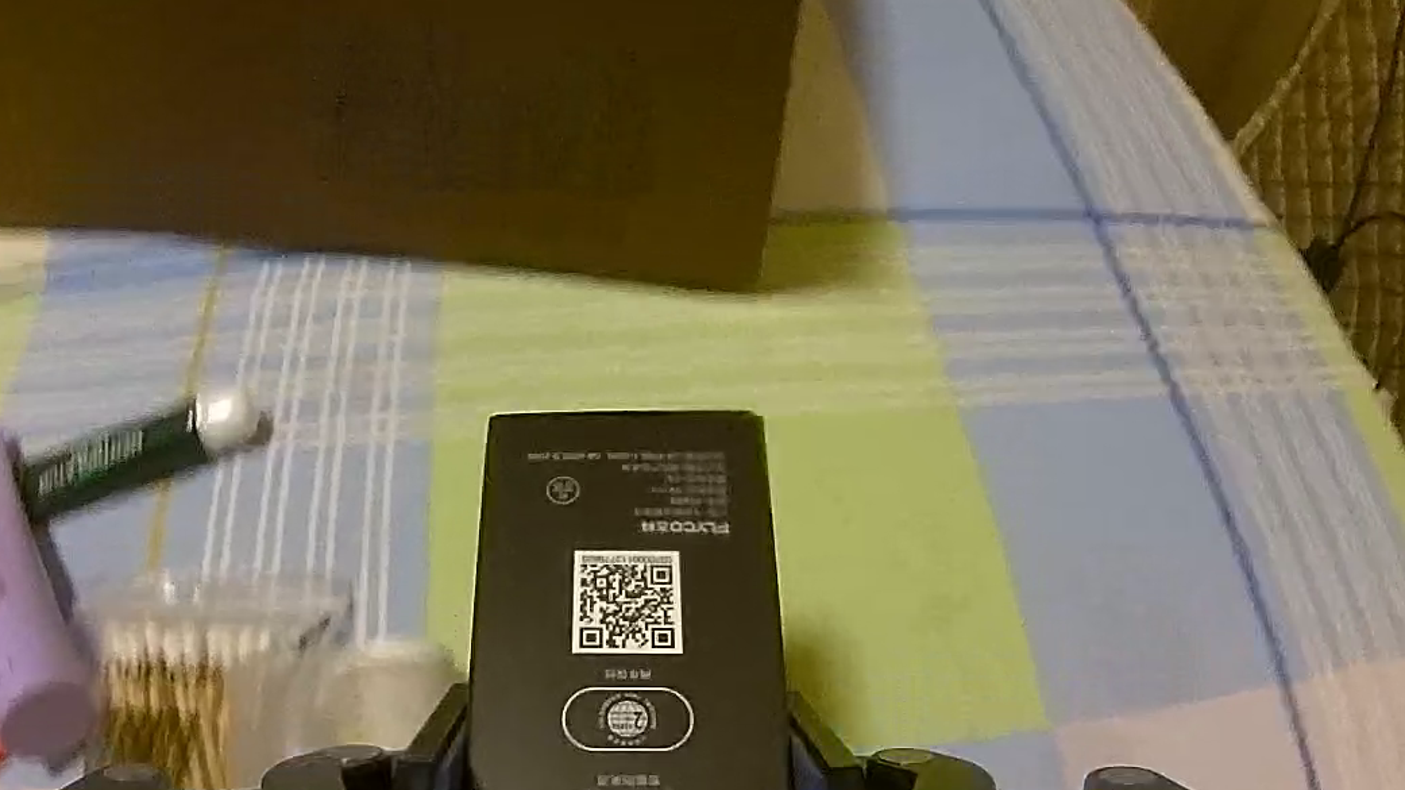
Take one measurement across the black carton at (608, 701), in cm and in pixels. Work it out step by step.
Physical size ≈ 3.7 cm
Opposite edges: (471, 701), (784, 701)
Apparent size = 784 − 471 = 313 px
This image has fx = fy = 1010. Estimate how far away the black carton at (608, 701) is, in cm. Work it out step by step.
Distance = focal length × physical size ÷ apparent size = 1010 × 3.7 ÷ 313 = 11.9 cm
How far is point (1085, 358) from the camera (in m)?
0.277
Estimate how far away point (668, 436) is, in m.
0.135
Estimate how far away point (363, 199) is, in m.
0.263
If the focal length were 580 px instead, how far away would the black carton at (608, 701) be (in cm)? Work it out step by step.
Distance = focal length × physical size ÷ apparent size = 580 × 3.7 ÷ 313 = 6.9 cm
